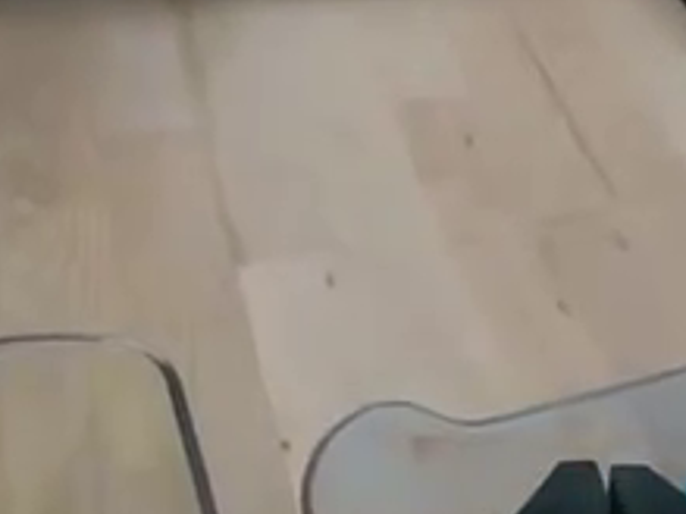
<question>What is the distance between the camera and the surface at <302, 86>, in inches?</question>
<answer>20.6 in.</answer>
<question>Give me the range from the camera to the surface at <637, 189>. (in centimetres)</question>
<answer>48.6 cm.</answer>
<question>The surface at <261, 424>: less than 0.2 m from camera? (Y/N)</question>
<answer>N.</answer>
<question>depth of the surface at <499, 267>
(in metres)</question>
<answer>0.446 m.</answer>
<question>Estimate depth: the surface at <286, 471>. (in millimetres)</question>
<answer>374 mm.</answer>
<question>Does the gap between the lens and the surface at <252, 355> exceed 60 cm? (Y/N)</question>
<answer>N.</answer>
